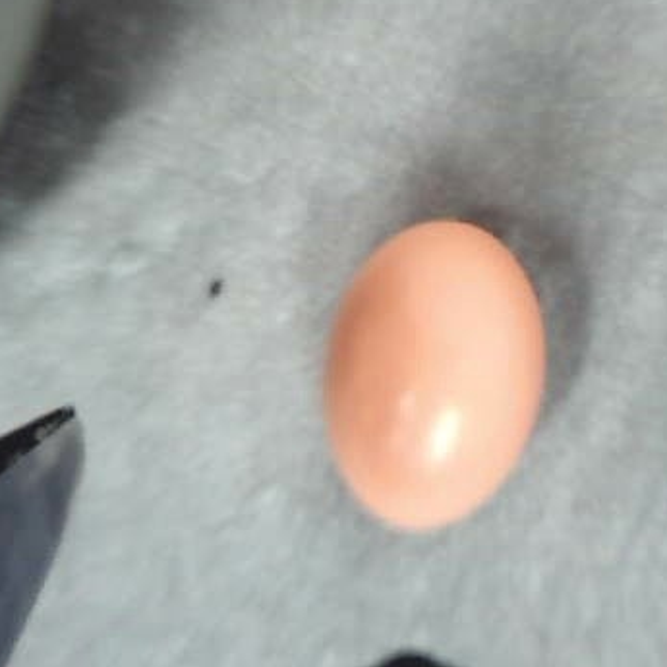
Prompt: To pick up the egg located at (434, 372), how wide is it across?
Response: 41mm

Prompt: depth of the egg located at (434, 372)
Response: 155mm

